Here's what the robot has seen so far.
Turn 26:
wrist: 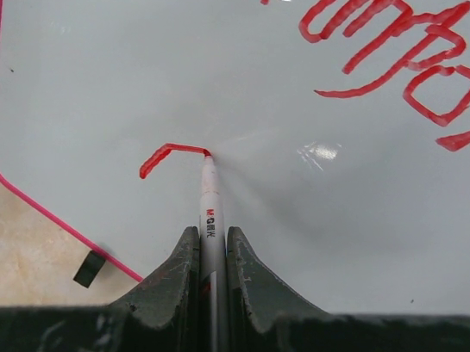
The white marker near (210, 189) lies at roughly 0.160 m from the camera.
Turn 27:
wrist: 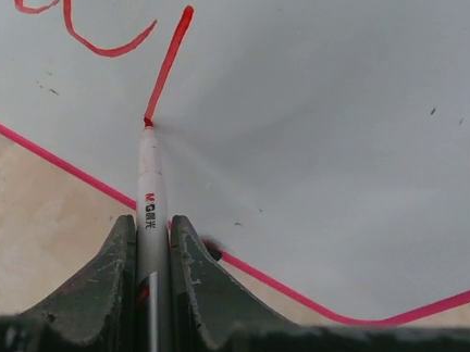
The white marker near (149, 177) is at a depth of 0.154 m.
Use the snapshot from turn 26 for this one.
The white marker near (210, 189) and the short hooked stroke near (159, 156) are 0.054 m apart.
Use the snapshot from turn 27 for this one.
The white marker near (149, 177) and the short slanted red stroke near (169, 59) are 0.042 m apart.
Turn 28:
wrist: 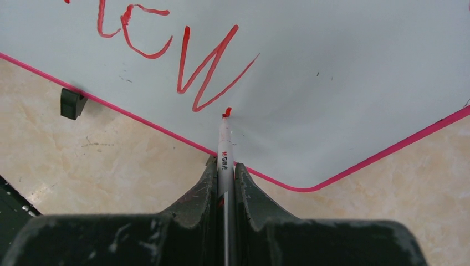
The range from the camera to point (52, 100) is 0.239 m.
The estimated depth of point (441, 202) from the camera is 0.312 m.
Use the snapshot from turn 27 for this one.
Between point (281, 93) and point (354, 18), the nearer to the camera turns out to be point (354, 18).
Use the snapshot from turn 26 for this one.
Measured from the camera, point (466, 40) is 0.132 m away.
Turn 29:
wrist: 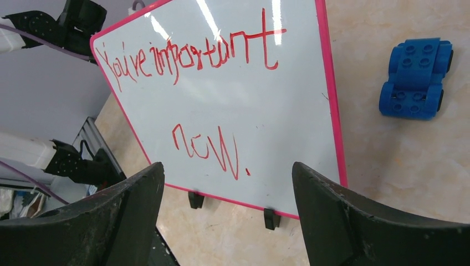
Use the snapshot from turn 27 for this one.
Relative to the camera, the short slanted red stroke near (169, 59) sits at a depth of 0.162 m.
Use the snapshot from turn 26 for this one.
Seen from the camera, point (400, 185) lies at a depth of 0.166 m.
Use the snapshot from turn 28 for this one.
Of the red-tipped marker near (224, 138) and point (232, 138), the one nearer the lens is the red-tipped marker near (224, 138).
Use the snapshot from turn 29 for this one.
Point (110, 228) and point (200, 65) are 0.211 m apart.
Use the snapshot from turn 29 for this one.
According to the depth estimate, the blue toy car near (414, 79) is 0.264 m from the camera.
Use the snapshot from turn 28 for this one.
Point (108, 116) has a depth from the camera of 0.248 m.
